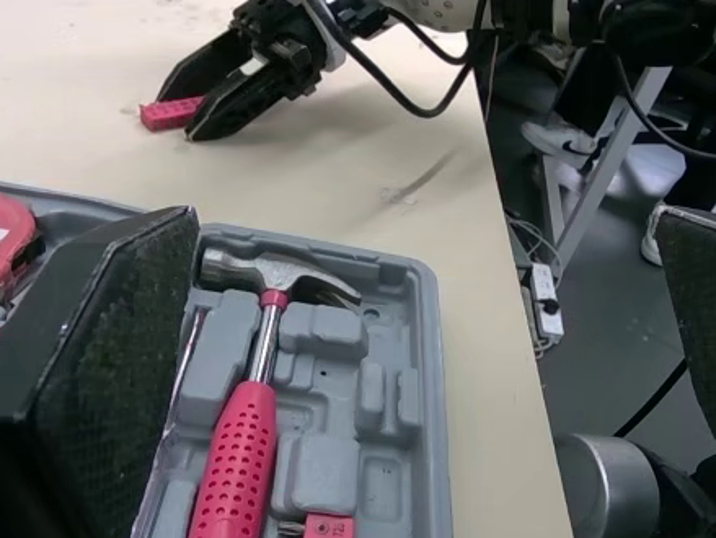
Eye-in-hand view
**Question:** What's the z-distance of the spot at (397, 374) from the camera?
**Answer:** About 25.5 cm.

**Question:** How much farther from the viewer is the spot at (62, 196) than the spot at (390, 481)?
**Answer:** About 7.7 cm.

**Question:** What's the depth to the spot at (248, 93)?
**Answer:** About 39.9 cm.

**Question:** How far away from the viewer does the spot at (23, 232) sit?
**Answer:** About 27.5 cm.

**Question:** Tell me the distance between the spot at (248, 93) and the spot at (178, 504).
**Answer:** About 27.0 cm.

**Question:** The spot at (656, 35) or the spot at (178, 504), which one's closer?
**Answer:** The spot at (178, 504).

